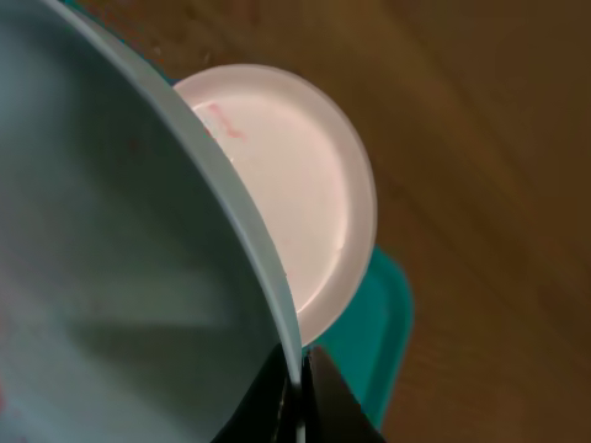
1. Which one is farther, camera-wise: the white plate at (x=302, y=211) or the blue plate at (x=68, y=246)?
the white plate
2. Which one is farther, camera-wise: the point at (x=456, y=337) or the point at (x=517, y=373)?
the point at (x=517, y=373)
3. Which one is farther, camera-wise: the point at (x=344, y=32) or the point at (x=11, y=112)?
the point at (x=344, y=32)
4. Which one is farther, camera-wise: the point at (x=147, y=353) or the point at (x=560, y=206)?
the point at (x=560, y=206)
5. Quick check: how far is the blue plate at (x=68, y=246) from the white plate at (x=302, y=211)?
~17 centimeters
